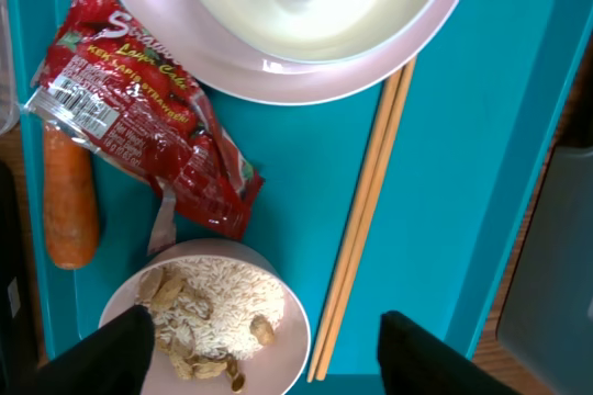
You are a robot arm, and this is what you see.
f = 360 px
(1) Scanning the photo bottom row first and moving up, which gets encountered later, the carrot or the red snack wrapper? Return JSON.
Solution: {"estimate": "the red snack wrapper"}
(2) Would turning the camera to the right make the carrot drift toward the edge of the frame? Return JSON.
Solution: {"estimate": "yes"}
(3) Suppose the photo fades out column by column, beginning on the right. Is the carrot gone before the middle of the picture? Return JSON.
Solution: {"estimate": "no"}
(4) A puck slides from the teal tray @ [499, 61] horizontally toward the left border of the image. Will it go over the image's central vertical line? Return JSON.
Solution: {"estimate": "yes"}
